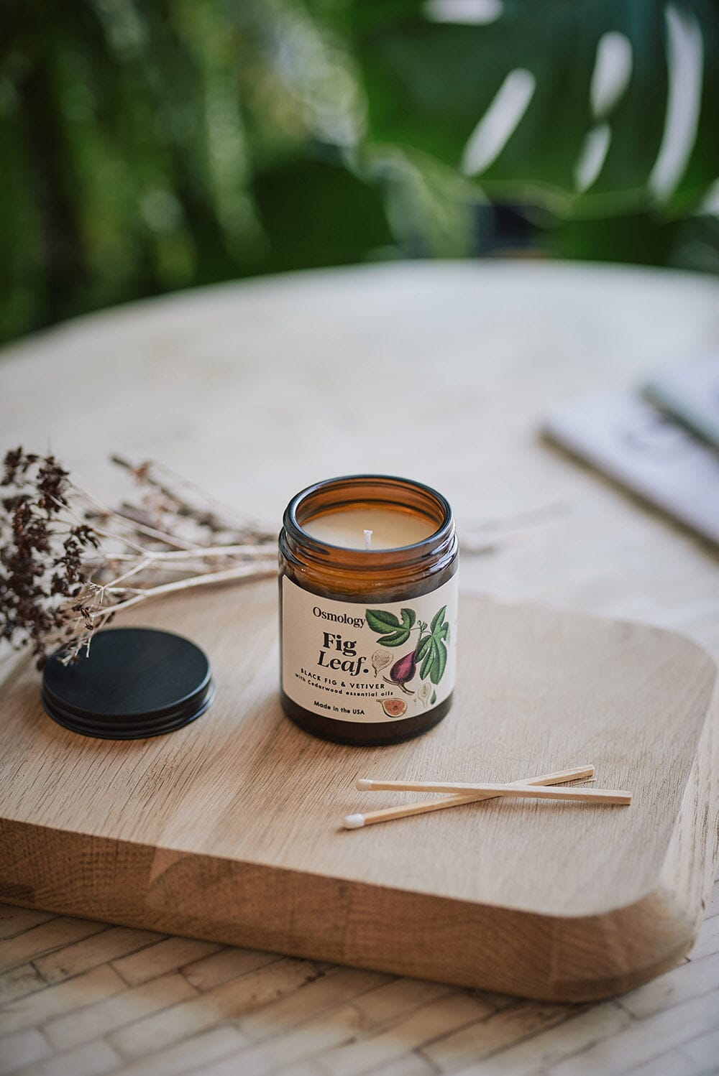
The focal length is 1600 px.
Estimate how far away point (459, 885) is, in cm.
55.1
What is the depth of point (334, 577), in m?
0.592
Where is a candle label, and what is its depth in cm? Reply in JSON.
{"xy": [368, 654], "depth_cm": 59.4}
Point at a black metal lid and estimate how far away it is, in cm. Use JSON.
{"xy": [128, 685], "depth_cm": 63.8}
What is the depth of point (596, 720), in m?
0.643
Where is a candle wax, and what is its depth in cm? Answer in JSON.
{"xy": [372, 521], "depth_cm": 64.2}
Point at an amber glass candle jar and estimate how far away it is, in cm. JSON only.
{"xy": [368, 608], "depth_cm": 58.9}
